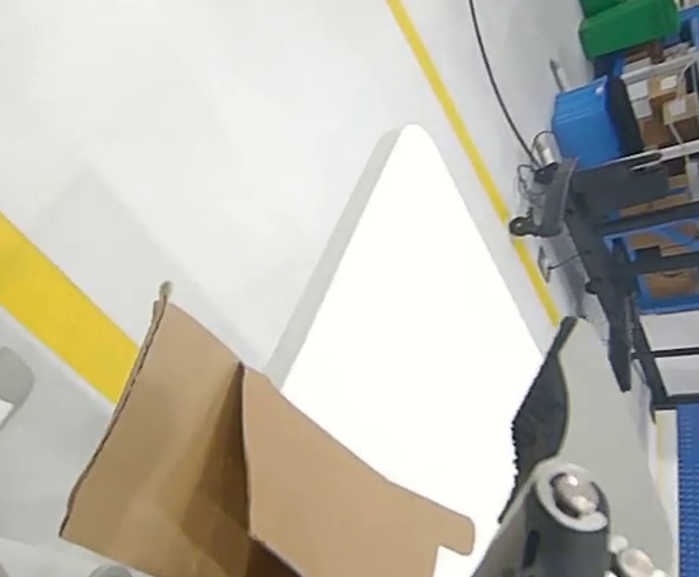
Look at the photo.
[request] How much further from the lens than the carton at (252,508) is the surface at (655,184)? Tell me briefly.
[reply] Approximately 229.8 cm.
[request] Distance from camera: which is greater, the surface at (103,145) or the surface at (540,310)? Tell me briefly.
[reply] The surface at (540,310), by depth.
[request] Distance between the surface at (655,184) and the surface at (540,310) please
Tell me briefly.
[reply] 61.8 cm
